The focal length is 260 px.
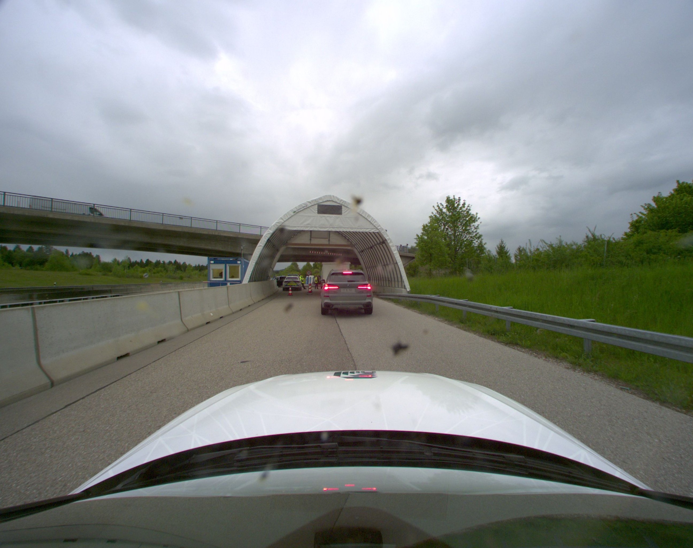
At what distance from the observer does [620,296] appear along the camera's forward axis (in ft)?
21.8

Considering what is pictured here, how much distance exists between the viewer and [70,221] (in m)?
22.9

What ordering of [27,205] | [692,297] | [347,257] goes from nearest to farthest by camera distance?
[692,297] < [27,205] < [347,257]

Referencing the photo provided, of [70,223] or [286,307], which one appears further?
[70,223]

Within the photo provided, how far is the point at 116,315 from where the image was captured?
5.08 meters

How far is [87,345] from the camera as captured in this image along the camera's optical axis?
445 cm

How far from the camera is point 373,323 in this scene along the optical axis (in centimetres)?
809

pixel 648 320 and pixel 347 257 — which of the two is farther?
pixel 347 257

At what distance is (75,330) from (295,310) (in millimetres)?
7376

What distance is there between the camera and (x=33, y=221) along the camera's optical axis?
22450 mm

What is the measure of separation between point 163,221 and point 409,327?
2891 cm

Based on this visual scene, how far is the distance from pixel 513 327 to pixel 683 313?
2979 millimetres

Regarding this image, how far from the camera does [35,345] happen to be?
365 centimetres

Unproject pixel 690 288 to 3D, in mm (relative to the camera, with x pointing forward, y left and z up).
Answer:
(5755, -7538, -339)

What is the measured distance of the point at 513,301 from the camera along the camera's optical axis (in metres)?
8.62

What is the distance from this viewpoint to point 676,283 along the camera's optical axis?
19.6 feet

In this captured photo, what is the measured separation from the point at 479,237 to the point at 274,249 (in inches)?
929

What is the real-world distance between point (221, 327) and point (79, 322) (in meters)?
3.64

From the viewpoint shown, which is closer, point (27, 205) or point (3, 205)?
point (3, 205)

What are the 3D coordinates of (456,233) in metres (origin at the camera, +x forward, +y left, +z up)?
(33.19, -13.43, 4.86)

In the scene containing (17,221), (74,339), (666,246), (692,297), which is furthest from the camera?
(17,221)

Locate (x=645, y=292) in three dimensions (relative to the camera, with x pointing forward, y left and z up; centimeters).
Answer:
(627, -712, -47)

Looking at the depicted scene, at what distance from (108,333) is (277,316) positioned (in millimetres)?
5181
